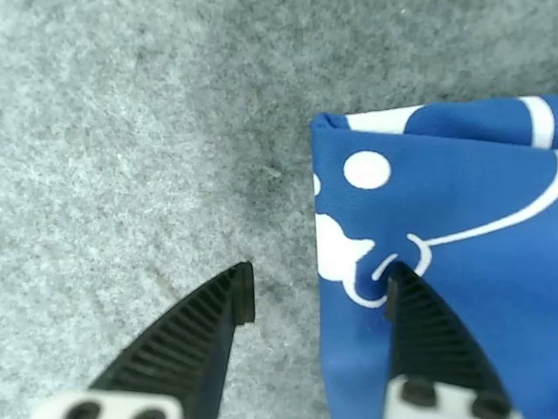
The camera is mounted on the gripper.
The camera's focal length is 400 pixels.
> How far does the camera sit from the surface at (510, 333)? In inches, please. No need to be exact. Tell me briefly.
The range from the camera to the surface at (510, 333) is 6 inches.
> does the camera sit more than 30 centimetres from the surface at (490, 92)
No.
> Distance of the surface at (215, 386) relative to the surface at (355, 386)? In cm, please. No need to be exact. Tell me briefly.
The 3D distance between the surface at (355, 386) and the surface at (215, 386) comes to 7 centimetres.
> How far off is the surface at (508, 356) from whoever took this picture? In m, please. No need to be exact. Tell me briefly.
The depth of the surface at (508, 356) is 0.15 metres.
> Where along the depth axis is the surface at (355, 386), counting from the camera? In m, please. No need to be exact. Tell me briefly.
The distance from the camera to the surface at (355, 386) is 0.15 metres.
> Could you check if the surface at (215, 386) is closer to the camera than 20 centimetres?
Yes.
